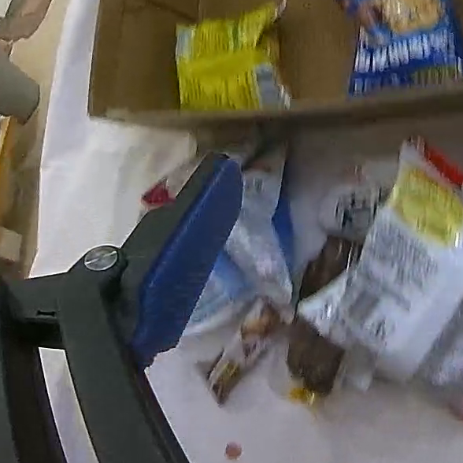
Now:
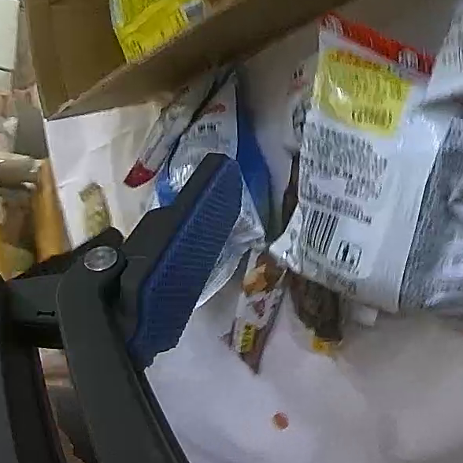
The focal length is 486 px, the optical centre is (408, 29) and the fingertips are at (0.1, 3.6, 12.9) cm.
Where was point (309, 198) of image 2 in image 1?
[363, 277]
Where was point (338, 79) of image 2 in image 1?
[414, 192]
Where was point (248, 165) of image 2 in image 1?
[281, 228]
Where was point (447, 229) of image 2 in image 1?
out of view
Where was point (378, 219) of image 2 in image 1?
[416, 308]
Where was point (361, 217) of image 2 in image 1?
[402, 304]
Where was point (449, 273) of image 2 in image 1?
[454, 362]
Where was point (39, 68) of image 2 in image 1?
[96, 68]
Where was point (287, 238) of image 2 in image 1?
[319, 302]
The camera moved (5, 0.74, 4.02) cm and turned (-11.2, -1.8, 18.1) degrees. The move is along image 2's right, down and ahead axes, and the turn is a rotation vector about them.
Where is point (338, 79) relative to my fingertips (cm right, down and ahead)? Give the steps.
Match in image 1: (414, 192)
Lens distortion: small
Corrected for the turn = (414, 192) rotated by (11.2, 1.8, -18.1) degrees = (462, 82)
Shift in x = 462 − 338 = 124 px
Pixels from centre = 462 − 408 = 54 px
Depth = (focal length × move right − pixels from centre × move ahead) / shift = (486 × 5 − 54 × 4.02) / 124 = (2430 − 217.08) / 124 = 2212.92 / 124 = 17.8 cm
Right of the camera = (x − centre x) × depth / focal length = (338 − 408) × 17.8 / 486 = -2.6 cm
Down from the camera = (y − centre y) × depth / focal length = (79 − 29) × 17.8 / 486 = 1.8 cm
Offset = (right, down, depth) − fingertips = (-2.6, 1.8, 17.8) − (0.1, 3.6, 12.9) = (-2.7, -1.8, 4.9) cm
Between the fingers? no
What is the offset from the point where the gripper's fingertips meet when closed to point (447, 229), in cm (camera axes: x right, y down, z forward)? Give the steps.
Match in image 1: out of view, so can't triangulate
Estimated depth ≈ 15.8 cm
Right of the camera ≈ 1.4 cm
Down from the camera ≈ 6.9 cm
Offset = (right, down, depth) − fingertips = (1.4, 6.9, 15.8) − (0.1, 3.6, 12.9) = (1.3, 3.3, 2.9) cm
Between the fingers? no
